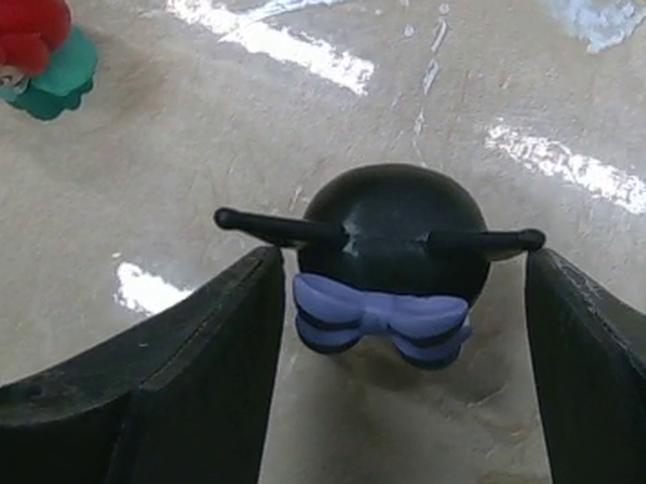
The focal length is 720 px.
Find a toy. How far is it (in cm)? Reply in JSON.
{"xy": [396, 249], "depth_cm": 12.2}
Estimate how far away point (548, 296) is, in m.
0.124
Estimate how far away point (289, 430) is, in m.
0.165
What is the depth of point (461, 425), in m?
0.162
